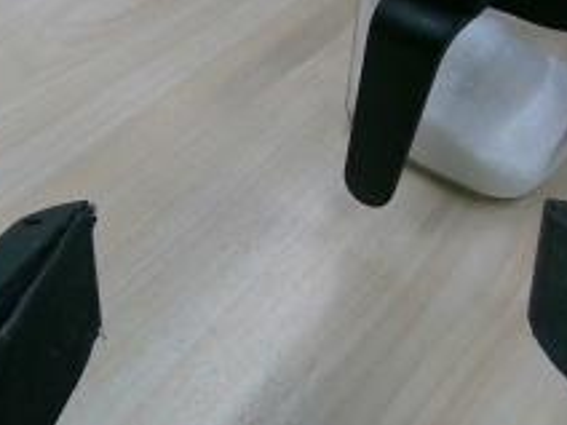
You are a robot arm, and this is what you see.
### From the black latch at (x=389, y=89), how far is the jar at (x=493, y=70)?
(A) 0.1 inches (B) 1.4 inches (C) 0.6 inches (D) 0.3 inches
B

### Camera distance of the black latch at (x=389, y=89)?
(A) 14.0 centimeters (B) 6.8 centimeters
A

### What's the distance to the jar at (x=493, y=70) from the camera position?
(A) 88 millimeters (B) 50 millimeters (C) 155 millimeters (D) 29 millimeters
C

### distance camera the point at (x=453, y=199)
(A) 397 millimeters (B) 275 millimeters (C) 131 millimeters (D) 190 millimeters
D

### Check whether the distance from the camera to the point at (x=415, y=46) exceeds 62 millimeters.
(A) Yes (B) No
A

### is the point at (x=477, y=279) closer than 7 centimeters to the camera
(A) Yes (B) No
B

